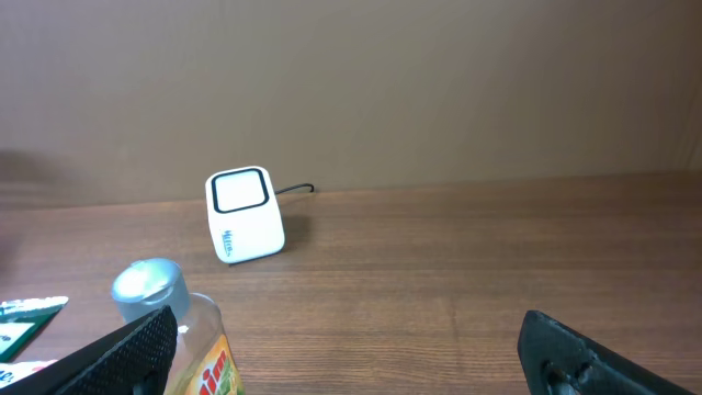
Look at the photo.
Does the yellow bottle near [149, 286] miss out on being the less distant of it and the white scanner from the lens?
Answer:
no
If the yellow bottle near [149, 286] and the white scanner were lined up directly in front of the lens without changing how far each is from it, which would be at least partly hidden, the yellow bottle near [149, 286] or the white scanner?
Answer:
the white scanner
